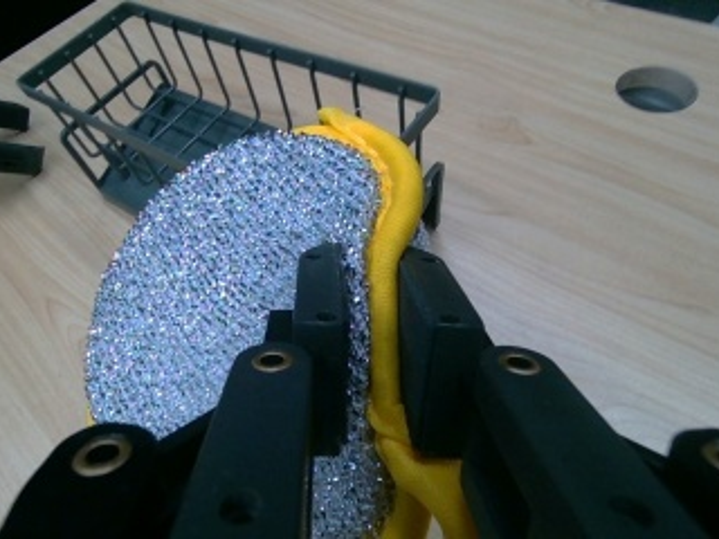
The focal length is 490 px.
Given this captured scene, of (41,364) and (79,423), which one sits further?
(41,364)

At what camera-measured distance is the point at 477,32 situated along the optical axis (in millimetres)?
409

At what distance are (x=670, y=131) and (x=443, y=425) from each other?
1.079ft

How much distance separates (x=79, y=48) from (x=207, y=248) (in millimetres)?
246

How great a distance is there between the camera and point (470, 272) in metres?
0.287

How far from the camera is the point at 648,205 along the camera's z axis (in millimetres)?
299

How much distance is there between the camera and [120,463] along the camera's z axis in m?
0.055

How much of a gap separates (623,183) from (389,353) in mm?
273

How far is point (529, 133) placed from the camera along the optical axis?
0.340m

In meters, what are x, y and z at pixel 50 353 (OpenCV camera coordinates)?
(-0.192, 0.052, 0.290)

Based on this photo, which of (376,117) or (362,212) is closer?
(362,212)

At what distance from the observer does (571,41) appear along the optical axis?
0.388 metres

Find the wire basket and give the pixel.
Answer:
[189, 102]

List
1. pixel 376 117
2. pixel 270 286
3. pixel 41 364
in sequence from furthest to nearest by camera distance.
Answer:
pixel 376 117 > pixel 41 364 > pixel 270 286

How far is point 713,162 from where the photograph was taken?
12.21 inches

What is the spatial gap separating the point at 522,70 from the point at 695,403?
25.6cm

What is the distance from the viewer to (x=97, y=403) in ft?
0.420

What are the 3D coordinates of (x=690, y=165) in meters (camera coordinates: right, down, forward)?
(0.202, -0.064, 0.311)
